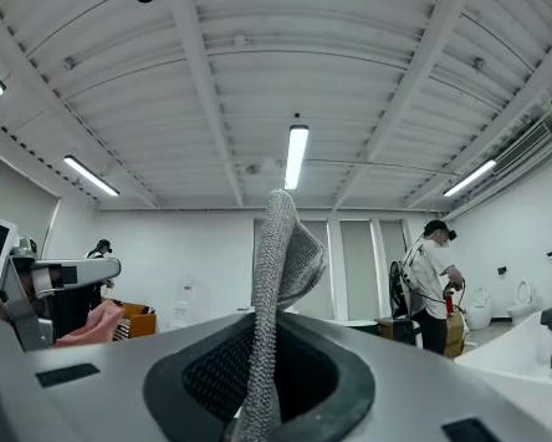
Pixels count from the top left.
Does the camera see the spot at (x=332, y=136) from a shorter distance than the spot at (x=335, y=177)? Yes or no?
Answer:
Yes.
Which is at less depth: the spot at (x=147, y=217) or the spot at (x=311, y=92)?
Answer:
The spot at (x=311, y=92).
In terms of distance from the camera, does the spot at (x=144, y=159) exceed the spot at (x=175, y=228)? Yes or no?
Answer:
No.
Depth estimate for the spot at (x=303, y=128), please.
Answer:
Approx. 1.67 m.
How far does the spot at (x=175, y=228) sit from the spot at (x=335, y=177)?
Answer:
Approx. 3.23 m.
